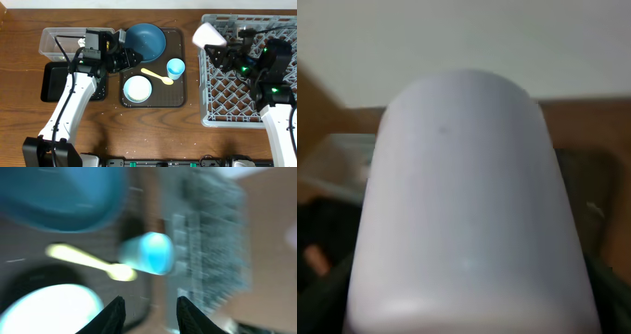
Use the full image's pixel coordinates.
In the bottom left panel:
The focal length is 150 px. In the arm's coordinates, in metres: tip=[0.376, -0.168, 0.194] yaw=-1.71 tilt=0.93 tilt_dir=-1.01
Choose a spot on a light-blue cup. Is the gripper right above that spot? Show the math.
Light-blue cup: at (151, 253)
Spot straight below the gripper: (57, 279)
Error right in the picture ≈ 0.159 m
Error up in the picture ≈ 0.049 m
Picture right, in the arm's axes = (cos(yaw), sin(yaw)) = (cos(-1.71), sin(-1.71)) = (-0.139, -0.990)
Picture up, in the arm's axes = (-sin(yaw), cos(yaw)) = (0.990, -0.139)
Move = error right × picture right + error up × picture up = 0.159 × (-0.139, -0.990) + 0.049 × (0.990, -0.139) = (0.026, -0.164) m
Target = tip + move = (0.376, -0.168) + (0.026, -0.164) = (0.402, -0.332) m
Length of the move = √(0.026² + (-0.164)²) = 0.166 m
Lined up (within 0.02 m)? 0.166 ≥ 0.02, so no
